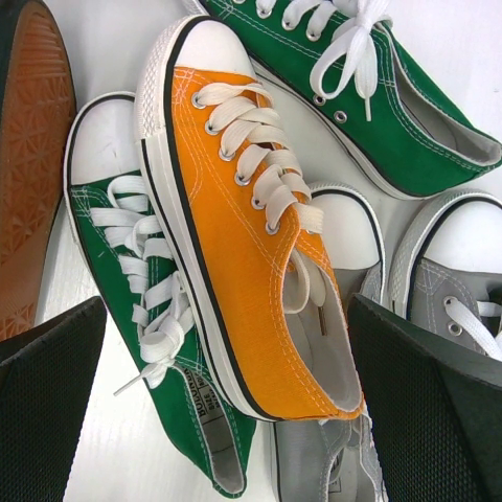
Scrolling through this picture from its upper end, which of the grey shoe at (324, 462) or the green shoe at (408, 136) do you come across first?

the green shoe

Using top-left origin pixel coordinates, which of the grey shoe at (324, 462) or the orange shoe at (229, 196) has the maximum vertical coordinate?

the grey shoe

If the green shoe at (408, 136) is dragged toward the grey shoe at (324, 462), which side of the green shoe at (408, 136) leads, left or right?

left

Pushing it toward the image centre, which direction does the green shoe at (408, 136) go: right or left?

left

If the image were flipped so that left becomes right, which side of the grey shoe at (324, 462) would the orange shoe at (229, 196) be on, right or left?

right

